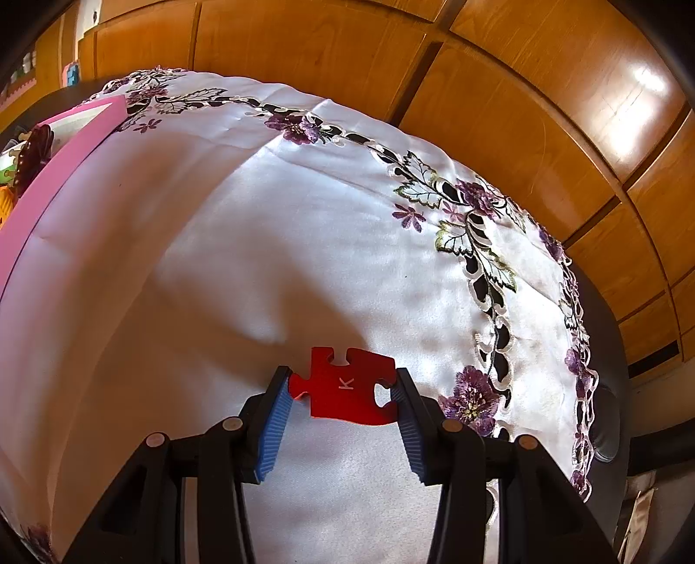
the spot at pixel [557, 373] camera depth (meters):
0.185
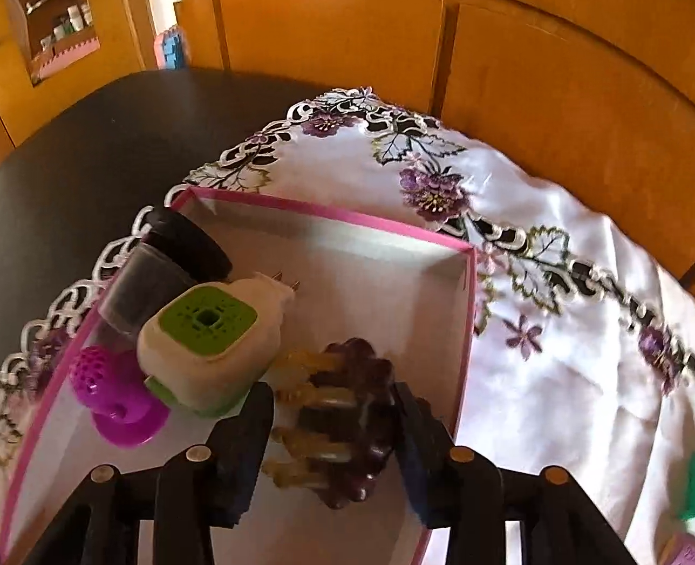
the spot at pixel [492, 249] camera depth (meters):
0.217
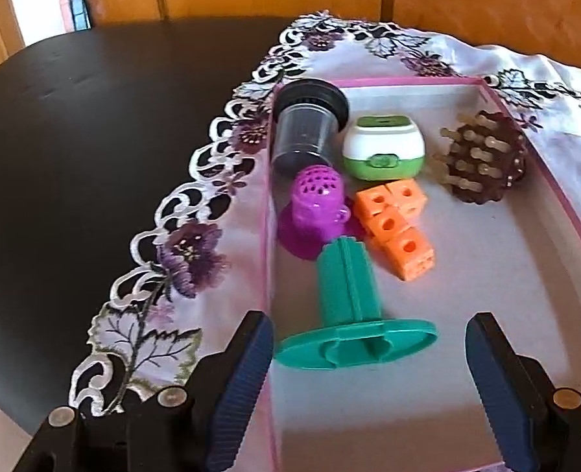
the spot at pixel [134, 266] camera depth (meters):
0.258
